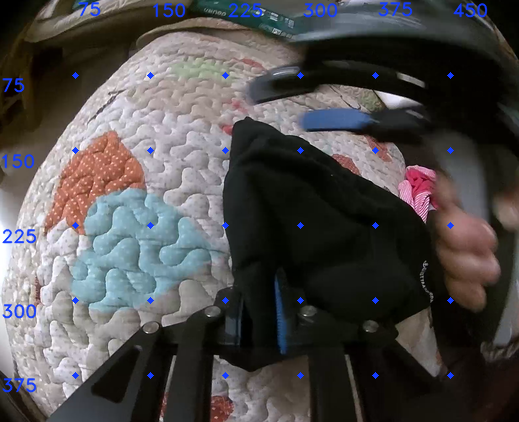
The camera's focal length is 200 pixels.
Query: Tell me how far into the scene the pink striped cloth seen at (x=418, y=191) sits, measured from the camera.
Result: 31.8 centimeters.
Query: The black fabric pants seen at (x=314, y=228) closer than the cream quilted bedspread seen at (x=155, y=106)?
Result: Yes.
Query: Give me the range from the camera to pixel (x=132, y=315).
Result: 8.9 centimeters.
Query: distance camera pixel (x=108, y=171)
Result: 12.2 centimeters.
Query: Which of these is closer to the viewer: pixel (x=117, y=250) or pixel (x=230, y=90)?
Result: Pixel (x=117, y=250).
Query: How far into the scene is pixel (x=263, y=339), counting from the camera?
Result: 8.5 centimeters.
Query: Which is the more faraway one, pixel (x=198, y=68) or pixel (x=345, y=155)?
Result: Pixel (x=345, y=155).
